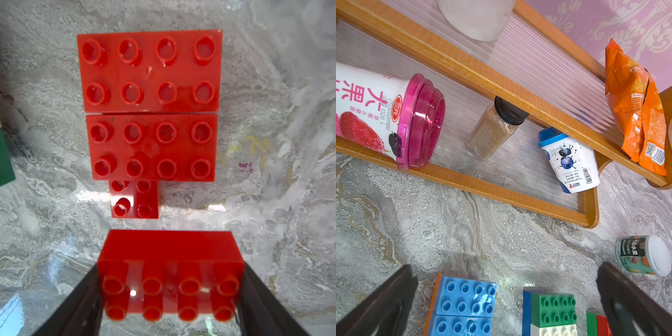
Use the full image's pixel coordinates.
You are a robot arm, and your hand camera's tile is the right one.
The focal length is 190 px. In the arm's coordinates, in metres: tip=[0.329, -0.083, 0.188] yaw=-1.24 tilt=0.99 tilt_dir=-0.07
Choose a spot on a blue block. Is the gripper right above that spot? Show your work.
Blue block: at (463, 302)
Going straight down, the gripper lands at: (434, 260)
Gap right in the picture: about 0.026 m
Gap up in the picture: about -0.038 m
Picture right, in the arm's axes = (cos(yaw), sin(yaw)) = (cos(-1.24), sin(-1.24)) = (0.325, -0.946)
Picture up, in the arm's axes = (-sin(yaw), cos(yaw)) = (0.946, 0.325)
Move = gap right * picture right + gap up * picture up = 0.026 * (0.325, -0.946) + (-0.038) * (0.946, 0.325) = (-0.027, -0.037) m
Goal = tip + move = (0.329, -0.083) + (-0.027, -0.037) = (0.302, -0.120) m
Length of the move = sqrt((-0.027)^2 + (-0.037)^2) = 0.046 m
Lined up (within 0.02 m)? 0.046 >= 0.02, so no
